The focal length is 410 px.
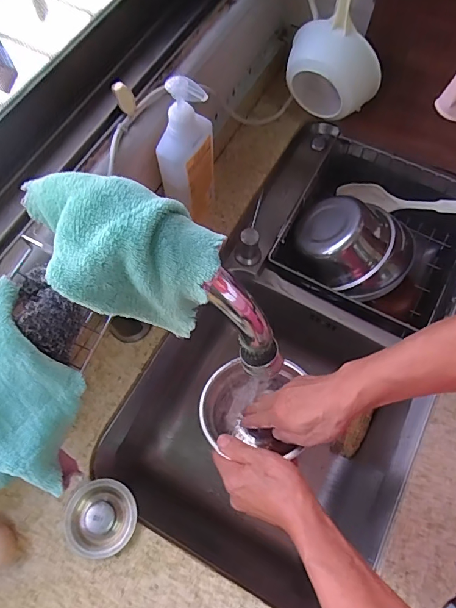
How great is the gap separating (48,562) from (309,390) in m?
0.368

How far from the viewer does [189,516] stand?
594mm

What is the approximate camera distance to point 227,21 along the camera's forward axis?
595 mm

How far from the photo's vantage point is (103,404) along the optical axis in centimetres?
55.4

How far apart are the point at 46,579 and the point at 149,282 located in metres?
0.450

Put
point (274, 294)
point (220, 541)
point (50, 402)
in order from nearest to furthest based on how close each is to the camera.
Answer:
1. point (50, 402)
2. point (220, 541)
3. point (274, 294)

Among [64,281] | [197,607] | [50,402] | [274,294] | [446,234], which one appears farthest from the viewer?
[446,234]

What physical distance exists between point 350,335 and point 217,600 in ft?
1.293

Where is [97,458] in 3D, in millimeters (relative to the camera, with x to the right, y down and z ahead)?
(-169, 200, 533)

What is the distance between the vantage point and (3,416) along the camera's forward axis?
327 mm

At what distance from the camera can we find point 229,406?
55.0cm

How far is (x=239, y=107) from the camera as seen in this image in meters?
0.701

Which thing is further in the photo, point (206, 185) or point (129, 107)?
point (206, 185)

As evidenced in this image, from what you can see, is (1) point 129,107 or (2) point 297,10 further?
(2) point 297,10

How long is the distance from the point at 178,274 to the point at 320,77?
494 millimetres

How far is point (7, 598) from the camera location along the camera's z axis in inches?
18.69

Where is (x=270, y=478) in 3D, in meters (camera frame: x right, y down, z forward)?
(0.044, 0.180, 0.421)

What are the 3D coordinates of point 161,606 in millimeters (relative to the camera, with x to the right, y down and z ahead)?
(-76, 346, 470)

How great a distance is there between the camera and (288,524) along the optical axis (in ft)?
1.308

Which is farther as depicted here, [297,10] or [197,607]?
[297,10]

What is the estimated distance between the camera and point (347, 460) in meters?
0.711

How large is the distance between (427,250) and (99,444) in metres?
0.706

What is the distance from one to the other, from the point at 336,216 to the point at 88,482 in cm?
54.1
